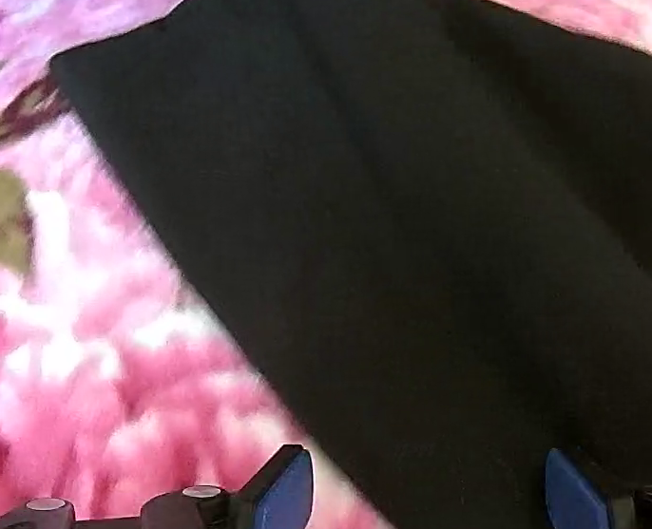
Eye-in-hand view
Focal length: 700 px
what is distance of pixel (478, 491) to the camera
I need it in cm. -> 14.5
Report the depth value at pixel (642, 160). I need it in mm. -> 184
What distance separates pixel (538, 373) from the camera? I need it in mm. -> 158
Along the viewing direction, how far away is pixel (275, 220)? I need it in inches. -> 8.4
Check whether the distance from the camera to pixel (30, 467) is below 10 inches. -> Yes.
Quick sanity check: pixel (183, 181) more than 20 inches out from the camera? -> No.
